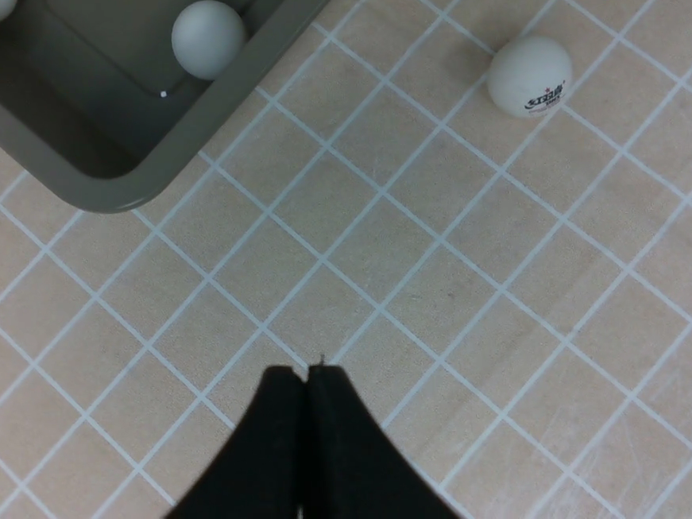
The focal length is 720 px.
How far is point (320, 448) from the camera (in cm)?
8.9
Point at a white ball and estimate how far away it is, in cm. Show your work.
Pixel: (530, 68)
Opposite edges: (488, 76), (571, 76)
Apparent size = 571 - 488 = 83 px
True size ≈ 3.8 cm
Depth = focal length * true size / apparent size = 720 * 3.8 / 83 = 33.0 cm
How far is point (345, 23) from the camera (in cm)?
39.6
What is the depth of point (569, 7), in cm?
38.4
